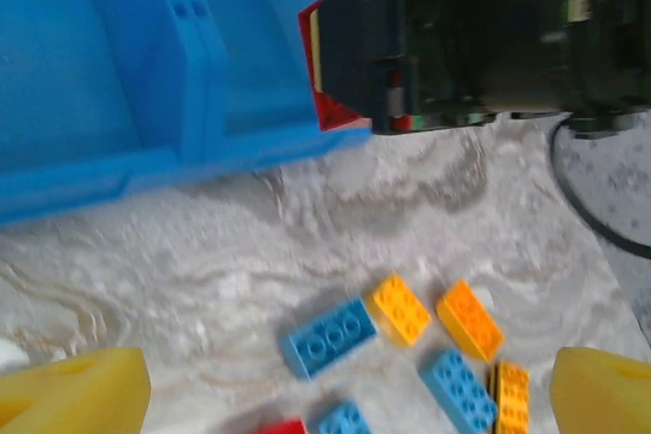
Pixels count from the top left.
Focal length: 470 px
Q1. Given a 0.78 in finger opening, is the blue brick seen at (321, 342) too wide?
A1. Yes.

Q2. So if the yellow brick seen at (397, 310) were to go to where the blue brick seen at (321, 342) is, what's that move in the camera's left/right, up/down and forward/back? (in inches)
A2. Left by 2.2 in, down by 0.5 in, back by 1.6 in.

